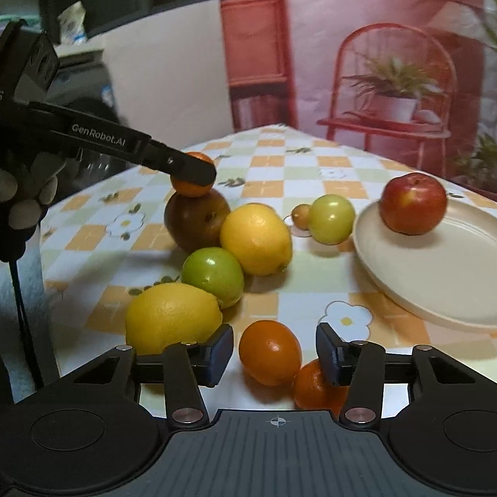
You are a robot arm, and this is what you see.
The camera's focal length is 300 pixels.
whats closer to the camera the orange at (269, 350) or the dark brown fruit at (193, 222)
It's the orange.
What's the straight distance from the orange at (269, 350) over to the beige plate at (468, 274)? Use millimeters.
205 mm or so.
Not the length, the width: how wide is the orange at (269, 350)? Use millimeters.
I'd estimate 30 mm.
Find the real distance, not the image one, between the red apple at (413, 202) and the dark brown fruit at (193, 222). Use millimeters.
That's roughly 196 mm.
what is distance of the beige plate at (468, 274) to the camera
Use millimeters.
I'd estimate 226 mm.
